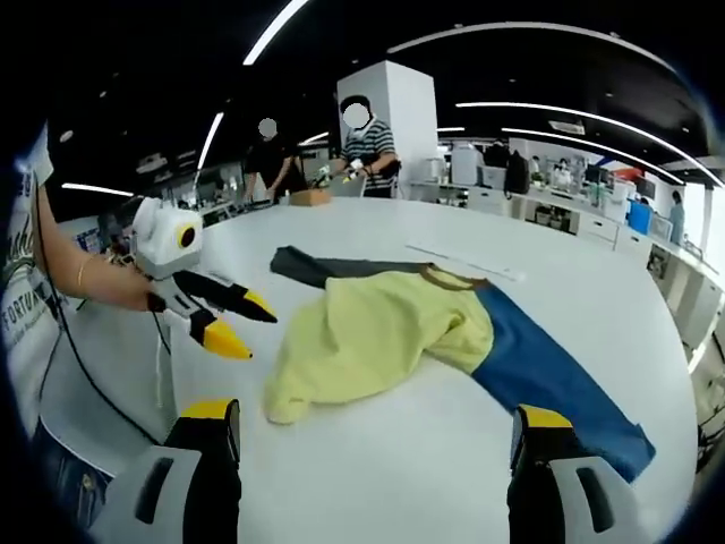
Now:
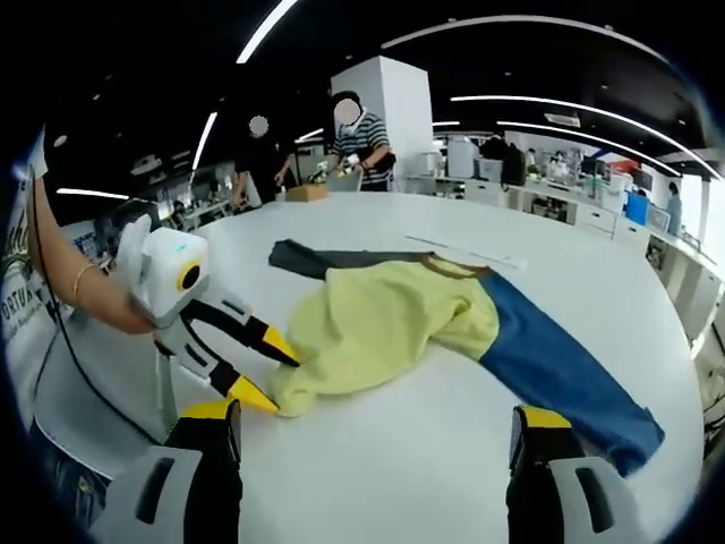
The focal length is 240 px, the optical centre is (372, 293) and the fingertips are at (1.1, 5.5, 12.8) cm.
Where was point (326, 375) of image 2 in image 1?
[322, 384]
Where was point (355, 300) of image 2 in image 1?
[353, 310]
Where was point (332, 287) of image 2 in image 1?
[331, 296]
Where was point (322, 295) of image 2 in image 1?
[321, 303]
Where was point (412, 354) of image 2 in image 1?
[406, 366]
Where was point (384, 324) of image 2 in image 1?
[380, 335]
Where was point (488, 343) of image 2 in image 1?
[481, 358]
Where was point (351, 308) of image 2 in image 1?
[348, 317]
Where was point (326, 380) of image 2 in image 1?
[322, 389]
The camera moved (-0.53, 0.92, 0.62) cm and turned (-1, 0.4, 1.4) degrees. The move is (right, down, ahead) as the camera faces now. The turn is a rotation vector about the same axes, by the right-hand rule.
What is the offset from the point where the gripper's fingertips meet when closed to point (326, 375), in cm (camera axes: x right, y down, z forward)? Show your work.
In image 1: (322, 384)
Lens distortion: small
Without the rotation = (322, 384) rotated by (1, -0.4, -1.4) degrees = (323, 381)
Parallax in y = 381 - 375 = 6 px, too small to triangulate
Depth by eye ~ 20.5 cm
Right of the camera ~ -4.1 cm
Down from the camera ~ 7.4 cm
Offset = (right, down, depth) - fingertips = (-4.1, 7.4, 20.5) - (1.1, 5.5, 12.8) = (-5.2, 1.9, 7.7) cm
Would the fingertips close on that exact spot? no
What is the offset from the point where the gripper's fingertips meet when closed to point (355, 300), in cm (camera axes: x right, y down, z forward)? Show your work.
In image 1: (353, 310)
Lens distortion: small
Without the rotation = (353, 310) rotated by (1, -0.4, -1.4) degrees = (352, 306)
Parallax in y = 306 - 300 = 6 px, too small to triangulate
Depth by eye ~ 32.5 cm
Right of the camera = (x - centre x) * depth / focal length = (355 - 372) * 32.5 / 240 = -2.3 cm
Down from the camera = (y - centre y) * depth / focal length = (300 - 293) * 32.5 / 240 = 0.9 cm
Offset = (right, down, depth) - fingertips = (-2.3, 0.9, 32.5) - (1.1, 5.5, 12.8) = (-3.4, -4.6, 19.7) cm
Would the fingertips close on that exact spot? no
